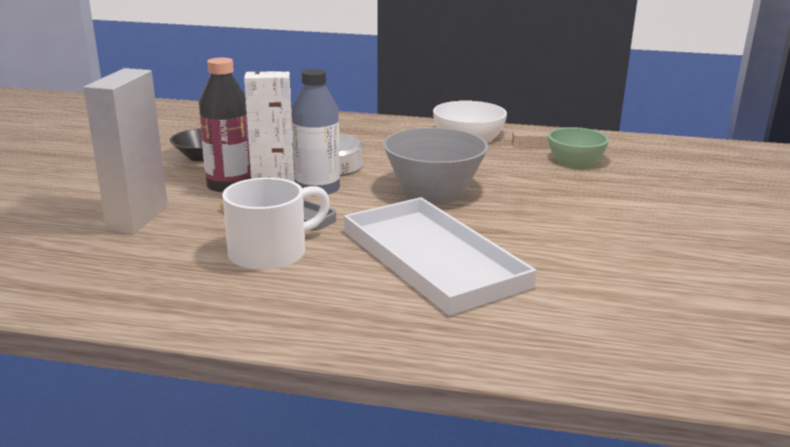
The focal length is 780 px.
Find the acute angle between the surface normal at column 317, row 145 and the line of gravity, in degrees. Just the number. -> 90
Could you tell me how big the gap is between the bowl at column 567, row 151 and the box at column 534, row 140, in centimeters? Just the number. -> 2.3
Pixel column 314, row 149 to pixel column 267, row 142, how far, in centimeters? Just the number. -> 6.0
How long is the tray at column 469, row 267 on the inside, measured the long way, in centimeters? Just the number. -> 20.4
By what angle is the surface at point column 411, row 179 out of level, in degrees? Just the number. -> 67
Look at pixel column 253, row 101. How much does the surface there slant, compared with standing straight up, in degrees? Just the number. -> 0
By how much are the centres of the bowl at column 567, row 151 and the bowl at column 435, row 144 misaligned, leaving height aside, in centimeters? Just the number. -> 23.7
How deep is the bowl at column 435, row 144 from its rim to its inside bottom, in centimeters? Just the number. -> 6.2
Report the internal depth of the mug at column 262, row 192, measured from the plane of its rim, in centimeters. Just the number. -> 6.4
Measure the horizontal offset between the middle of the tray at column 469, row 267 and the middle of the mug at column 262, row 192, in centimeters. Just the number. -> 18.1
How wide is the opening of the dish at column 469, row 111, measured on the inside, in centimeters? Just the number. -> 10.6
